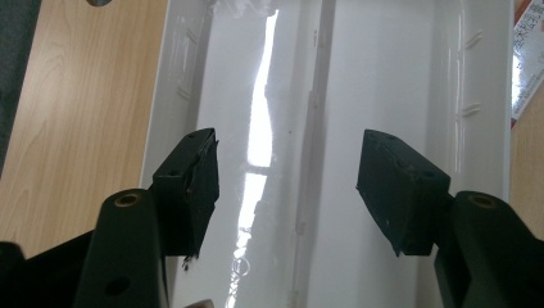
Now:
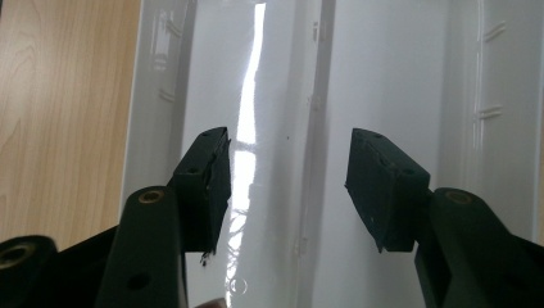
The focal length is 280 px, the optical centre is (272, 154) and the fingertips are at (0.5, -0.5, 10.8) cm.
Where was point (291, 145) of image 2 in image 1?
[293, 139]
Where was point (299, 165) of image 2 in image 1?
[297, 158]
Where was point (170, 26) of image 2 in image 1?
[189, 33]
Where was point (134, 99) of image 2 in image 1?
[155, 94]
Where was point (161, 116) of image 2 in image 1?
[177, 112]
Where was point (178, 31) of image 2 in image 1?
[196, 38]
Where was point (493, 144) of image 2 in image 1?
[473, 139]
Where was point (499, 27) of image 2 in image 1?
[477, 35]
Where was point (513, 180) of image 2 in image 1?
[490, 171]
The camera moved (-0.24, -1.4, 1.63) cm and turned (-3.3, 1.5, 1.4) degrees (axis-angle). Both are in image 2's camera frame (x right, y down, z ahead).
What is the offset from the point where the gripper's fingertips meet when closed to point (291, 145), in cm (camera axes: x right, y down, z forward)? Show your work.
In image 1: (293, 139)
Lens distortion: small
Corrected for the turn = (293, 139) rotated by (3.3, -1.5, -1.4) degrees = (285, 122)
Disparity in y = 122 - 145 = -23 px
Pixels from centre = 122 - 154 = -32 px
Depth = (focal length * move down - pixels from centre * move ahead) / disparity = (280 * (-1.4) - (-32) * 1.63) / (-23) = (-392 - (-52.16)) / (-23) = -339.84 / (-23) = 14.8 cm
Right of the camera = (x - centre x) * depth / focal length = (291 - 272) * 14.8 / 280 = 1.0 cm
Down from the camera = (y - centre y) * depth / focal length = (145 - 154) * 14.8 / 280 = -0.5 cm
From the fingertips = (right, down, depth) - fingertips = (1.0, -0.5, 14.8) - (0.5, -0.5, 10.8) = (0.5, 0.0, 4.0) cm
Between the fingers? no
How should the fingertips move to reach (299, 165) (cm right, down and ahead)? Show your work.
In image 1: (297, 158)
Lens distortion: small
Corrected for the turn = (297, 158) rotated by (3.3, -1.5, -1.4) degrees = (290, 141)
Disparity in y = 141 - 165 = -24 px
Pixels from centre = 141 - 154 = -13 px
Depth = (focal length * move down - pixels from centre * move ahead) / disparity = (280 * (-1.4) - (-13) * 1.63) / (-24) = (-392 - (-21.19)) / (-24) = -370.81 / (-24) = 15.5 cm
Right of the camera = (x - centre x) * depth / focal length = (299 - 272) * 15.5 / 280 = 1.5 cm
Down from the camera = (y - centre y) * depth / focal length = (165 - 154) * 15.5 / 280 = 0.6 cm
From the fingertips = (right, down, depth) - fingertips = (1.5, 0.6, 15.5) - (0.5, -0.5, 10.8) = (1.0, 1.1, 4.7) cm
Between the fingers? no
